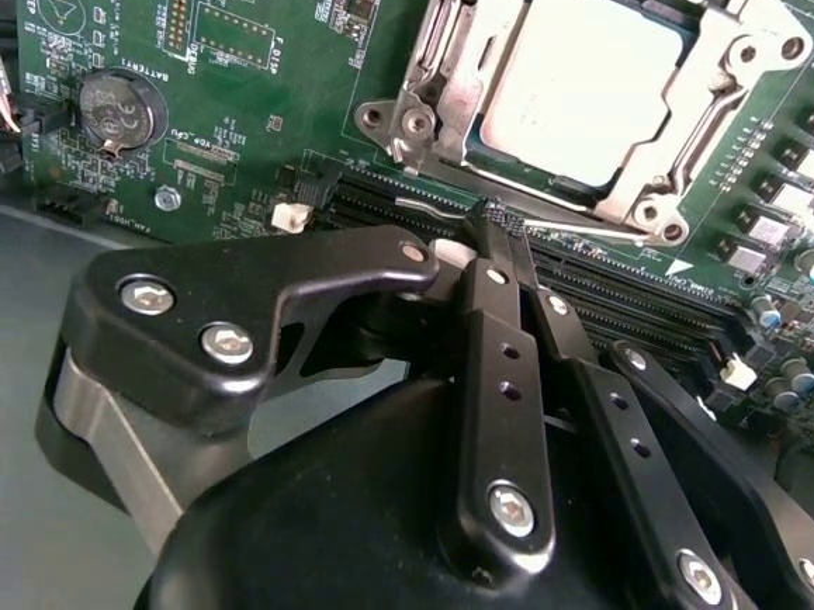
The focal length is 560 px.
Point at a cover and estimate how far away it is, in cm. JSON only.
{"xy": [466, 42], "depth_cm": 13.7}
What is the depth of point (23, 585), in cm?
18.4
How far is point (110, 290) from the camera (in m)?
0.072
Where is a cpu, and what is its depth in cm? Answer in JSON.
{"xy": [589, 70], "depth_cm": 13.7}
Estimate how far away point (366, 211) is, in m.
0.165
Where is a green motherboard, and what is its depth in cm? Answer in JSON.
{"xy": [267, 90], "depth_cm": 15.2}
